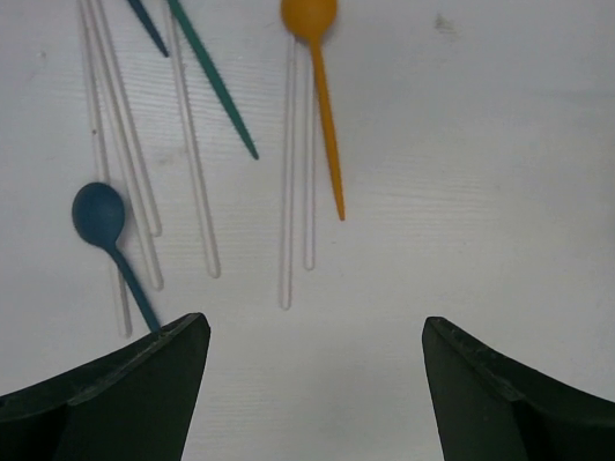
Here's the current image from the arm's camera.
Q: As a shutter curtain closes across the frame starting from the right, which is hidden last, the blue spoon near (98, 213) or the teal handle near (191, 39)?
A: the blue spoon
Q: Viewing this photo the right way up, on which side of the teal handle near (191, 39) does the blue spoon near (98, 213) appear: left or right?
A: left
